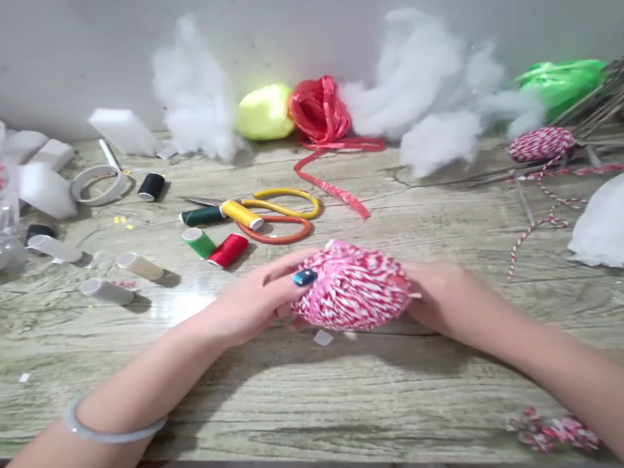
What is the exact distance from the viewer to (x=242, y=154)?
1.430 feet

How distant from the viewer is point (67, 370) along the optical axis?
24.0 centimetres

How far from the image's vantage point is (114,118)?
0.409 metres

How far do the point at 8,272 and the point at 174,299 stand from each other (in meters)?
0.246

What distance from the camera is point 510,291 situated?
0.279 meters

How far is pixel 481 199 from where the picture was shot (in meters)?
0.362

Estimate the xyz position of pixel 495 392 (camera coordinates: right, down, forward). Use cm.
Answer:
(14.9, 16.9, 21.7)

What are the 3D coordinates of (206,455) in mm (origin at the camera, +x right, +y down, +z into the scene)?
(-85, 236, 188)

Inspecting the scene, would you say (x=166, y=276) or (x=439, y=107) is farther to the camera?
(x=439, y=107)

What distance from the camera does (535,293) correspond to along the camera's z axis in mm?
276

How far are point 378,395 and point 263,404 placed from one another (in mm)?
98

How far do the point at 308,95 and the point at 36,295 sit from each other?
46.9cm

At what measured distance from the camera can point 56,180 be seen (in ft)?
1.289

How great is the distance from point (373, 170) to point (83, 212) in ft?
1.359

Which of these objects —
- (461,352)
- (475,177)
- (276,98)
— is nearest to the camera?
(461,352)

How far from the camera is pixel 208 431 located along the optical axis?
0.200 metres

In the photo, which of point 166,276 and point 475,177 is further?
point 475,177

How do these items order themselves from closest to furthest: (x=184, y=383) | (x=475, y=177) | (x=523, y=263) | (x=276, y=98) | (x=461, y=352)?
(x=184, y=383)
(x=461, y=352)
(x=523, y=263)
(x=475, y=177)
(x=276, y=98)

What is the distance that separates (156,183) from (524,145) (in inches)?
18.59

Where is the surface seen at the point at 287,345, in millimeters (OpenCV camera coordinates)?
(-23, 139, 247)

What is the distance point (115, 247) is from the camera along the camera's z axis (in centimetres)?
34.0

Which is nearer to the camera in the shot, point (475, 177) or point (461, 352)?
point (461, 352)

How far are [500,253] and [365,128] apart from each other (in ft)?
0.911
